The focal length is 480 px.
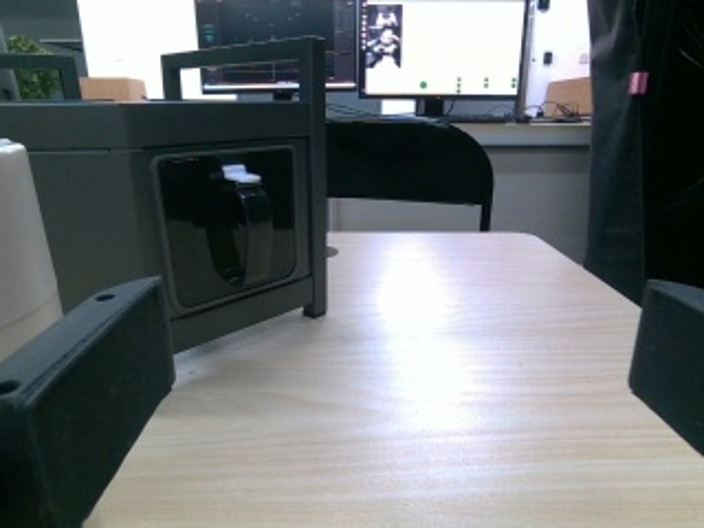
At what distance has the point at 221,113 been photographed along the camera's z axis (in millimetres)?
191

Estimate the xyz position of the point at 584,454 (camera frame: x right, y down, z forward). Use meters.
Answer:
(0.075, 0.062, 0.153)

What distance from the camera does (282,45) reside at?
0.220 meters

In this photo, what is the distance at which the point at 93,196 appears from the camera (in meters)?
0.178

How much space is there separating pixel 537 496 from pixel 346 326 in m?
0.134

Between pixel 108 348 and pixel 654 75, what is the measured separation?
57.11 inches

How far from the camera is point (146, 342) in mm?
90

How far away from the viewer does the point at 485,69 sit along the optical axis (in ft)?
5.782

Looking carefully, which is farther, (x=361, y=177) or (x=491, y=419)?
(x=361, y=177)

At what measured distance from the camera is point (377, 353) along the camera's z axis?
22.3cm

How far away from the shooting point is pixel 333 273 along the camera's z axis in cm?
34.9

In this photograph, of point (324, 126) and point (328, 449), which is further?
point (324, 126)

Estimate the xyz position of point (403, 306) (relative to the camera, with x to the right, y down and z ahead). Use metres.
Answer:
(0.030, 0.025, 0.281)

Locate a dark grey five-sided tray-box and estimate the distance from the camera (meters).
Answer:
(111, 199), 0.175 meters

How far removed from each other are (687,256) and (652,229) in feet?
0.363

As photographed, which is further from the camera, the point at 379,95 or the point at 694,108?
the point at 379,95

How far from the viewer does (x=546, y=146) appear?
61.20 inches

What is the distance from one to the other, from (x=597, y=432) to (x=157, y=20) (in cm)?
451.9
